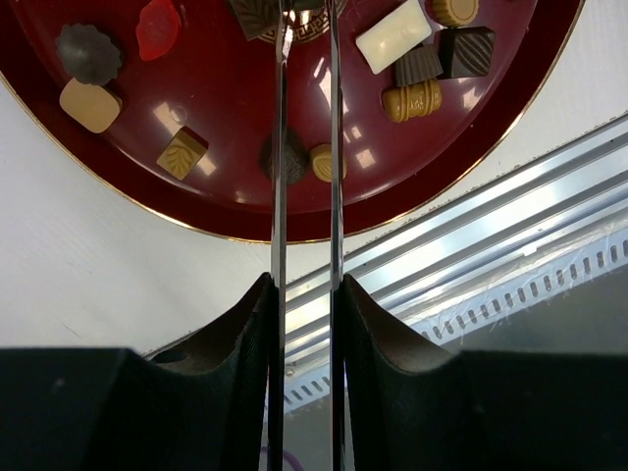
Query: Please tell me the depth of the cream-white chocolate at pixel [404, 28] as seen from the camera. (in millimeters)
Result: That's 198 millimeters.
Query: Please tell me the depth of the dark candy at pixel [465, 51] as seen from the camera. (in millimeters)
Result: That's 207 millimeters.
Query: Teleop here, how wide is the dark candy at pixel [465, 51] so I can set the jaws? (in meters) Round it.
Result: Maybe 0.03 meters.
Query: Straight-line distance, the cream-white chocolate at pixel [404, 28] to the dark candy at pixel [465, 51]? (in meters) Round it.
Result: They're about 0.04 meters apart.
